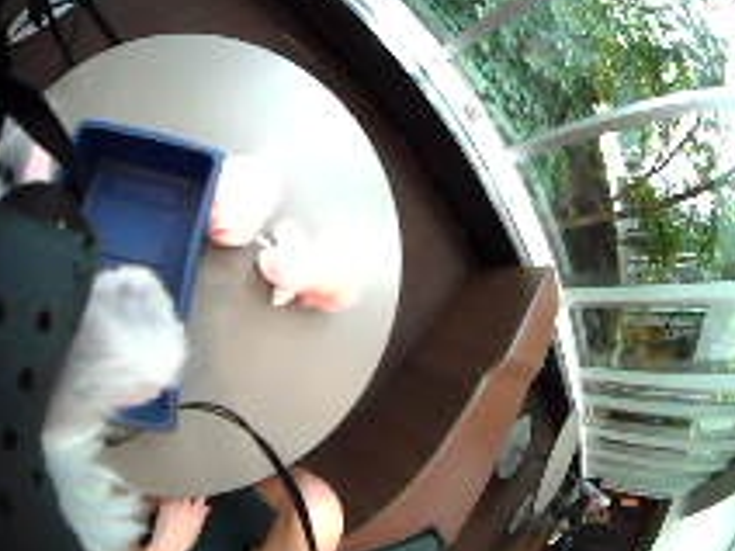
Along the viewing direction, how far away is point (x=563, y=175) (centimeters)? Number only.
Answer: 119.1
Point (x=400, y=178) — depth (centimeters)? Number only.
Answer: 131.0
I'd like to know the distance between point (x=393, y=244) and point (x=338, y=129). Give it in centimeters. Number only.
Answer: 29.1
